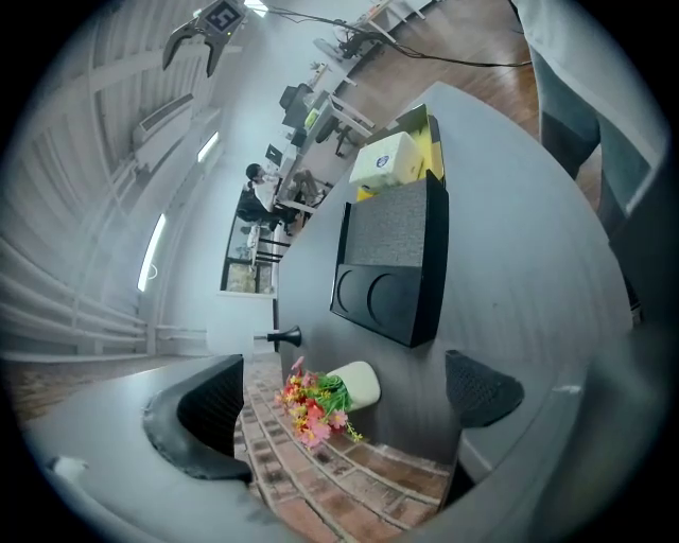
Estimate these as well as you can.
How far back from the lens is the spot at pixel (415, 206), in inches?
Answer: around 8.6 inches
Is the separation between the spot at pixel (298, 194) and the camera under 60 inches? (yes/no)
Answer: no
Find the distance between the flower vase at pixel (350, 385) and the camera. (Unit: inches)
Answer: around 10.8 inches
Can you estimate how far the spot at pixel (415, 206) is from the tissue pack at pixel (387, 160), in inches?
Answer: around 3.9 inches
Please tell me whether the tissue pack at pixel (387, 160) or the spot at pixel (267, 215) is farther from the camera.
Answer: the spot at pixel (267, 215)
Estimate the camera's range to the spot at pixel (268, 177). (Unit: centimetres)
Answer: around 147.8 centimetres
